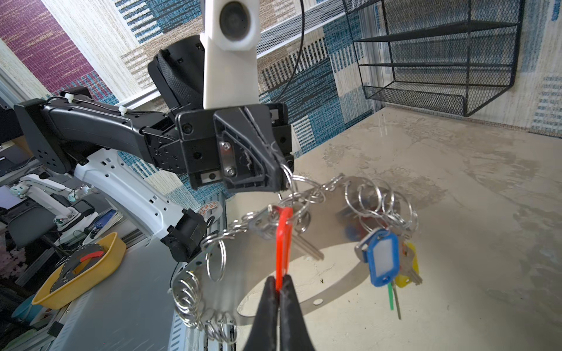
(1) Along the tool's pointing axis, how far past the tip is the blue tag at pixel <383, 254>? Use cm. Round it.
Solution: 3 cm
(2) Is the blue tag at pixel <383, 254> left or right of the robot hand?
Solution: right
